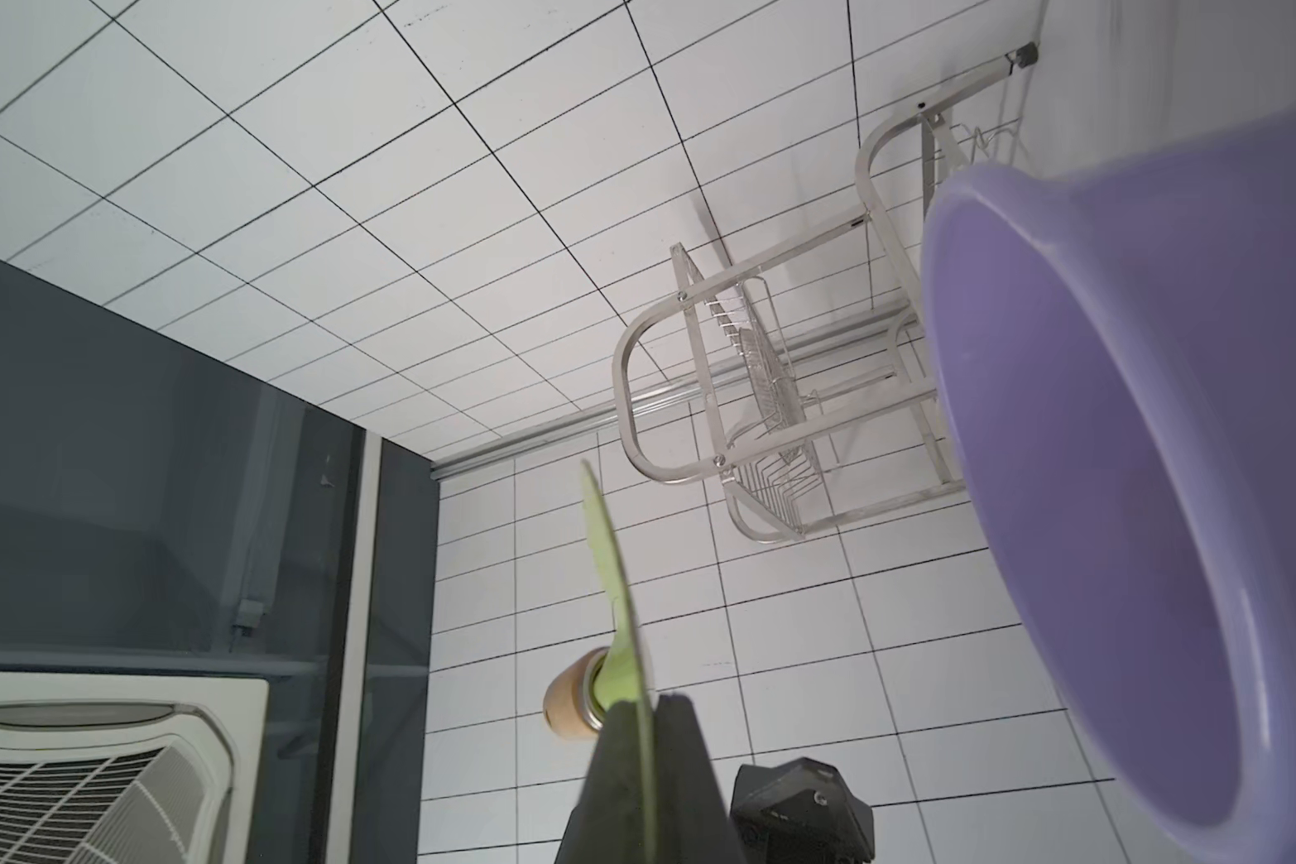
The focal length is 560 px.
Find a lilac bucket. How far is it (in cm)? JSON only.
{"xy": [1197, 314], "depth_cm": 11.3}
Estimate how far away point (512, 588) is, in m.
0.873
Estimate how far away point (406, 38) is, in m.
0.416
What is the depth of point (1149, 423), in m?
0.112
